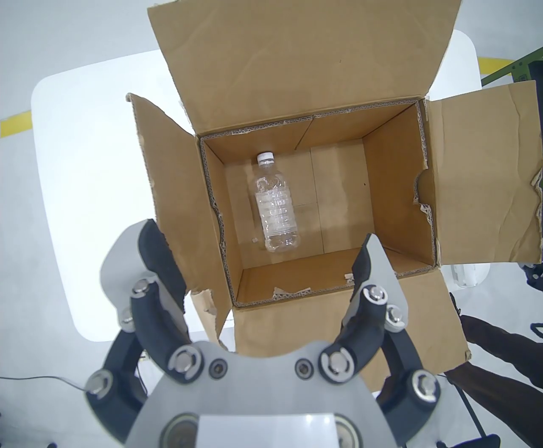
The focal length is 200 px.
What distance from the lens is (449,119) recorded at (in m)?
0.245

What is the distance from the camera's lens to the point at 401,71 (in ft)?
0.727

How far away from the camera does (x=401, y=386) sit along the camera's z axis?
0.208 ft

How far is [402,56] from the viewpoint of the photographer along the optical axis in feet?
0.682

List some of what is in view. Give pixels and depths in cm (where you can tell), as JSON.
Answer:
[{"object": "open cardboard box", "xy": [394, 182], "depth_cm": 33.6}, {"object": "clear plastic bottle", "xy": [276, 208]}]

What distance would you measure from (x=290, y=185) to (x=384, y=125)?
0.629 ft

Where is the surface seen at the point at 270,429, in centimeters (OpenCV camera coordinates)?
(0.1, 4.7, 4.4)

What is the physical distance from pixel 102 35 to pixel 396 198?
0.688 metres

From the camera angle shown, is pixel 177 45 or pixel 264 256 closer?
pixel 177 45

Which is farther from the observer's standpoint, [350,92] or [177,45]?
[350,92]

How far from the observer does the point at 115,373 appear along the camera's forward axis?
2.73 inches

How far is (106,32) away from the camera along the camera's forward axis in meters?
0.393

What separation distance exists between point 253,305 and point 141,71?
0.490m

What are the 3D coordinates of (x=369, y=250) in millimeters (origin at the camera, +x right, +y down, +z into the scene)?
(56, 13, 108)

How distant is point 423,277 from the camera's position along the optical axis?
273mm

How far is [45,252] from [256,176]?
1.917ft

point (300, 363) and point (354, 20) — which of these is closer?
point (300, 363)

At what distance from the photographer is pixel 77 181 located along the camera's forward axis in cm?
40.1
